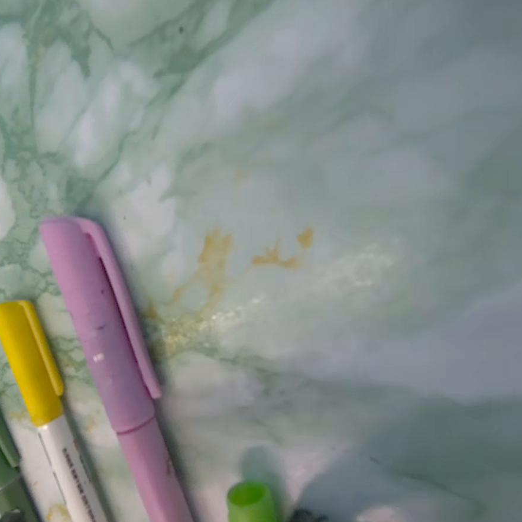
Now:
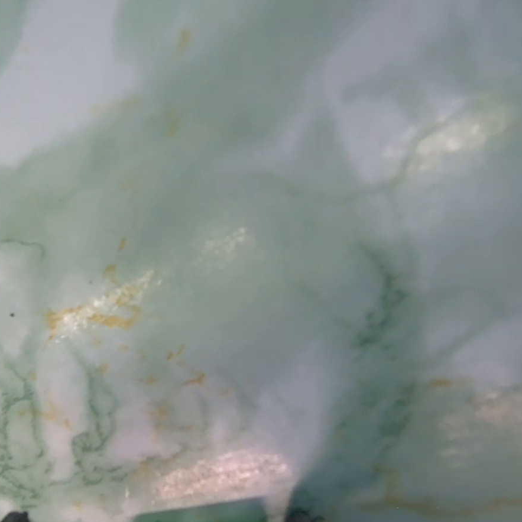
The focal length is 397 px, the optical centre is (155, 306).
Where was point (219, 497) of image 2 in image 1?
out of view
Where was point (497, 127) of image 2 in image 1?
out of view
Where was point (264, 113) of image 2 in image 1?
out of view
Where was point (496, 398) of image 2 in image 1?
out of view
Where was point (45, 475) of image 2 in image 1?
out of view
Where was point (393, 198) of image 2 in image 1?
out of view
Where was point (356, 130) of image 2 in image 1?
out of view
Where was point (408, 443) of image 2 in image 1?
out of view
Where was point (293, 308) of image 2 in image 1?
out of view
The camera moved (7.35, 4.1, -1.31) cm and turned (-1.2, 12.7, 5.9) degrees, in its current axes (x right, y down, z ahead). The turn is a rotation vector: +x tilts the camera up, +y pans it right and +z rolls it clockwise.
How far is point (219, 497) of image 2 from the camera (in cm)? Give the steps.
Same point in image 1: out of view, so can't triangulate
Estimated depth ≈ 10.1 cm
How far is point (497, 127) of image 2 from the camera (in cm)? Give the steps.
Same point in image 1: out of view, so can't triangulate
Estimated depth ≈ 6.2 cm
